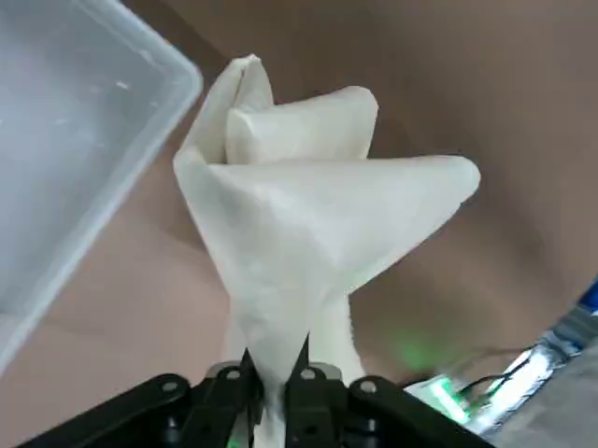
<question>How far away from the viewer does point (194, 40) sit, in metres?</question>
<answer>Around 0.330 m.</answer>
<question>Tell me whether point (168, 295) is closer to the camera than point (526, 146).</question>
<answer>yes</answer>
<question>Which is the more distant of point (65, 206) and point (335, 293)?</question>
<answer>point (65, 206)</answer>
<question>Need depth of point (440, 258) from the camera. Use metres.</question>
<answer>Estimated at 0.541 m.</answer>
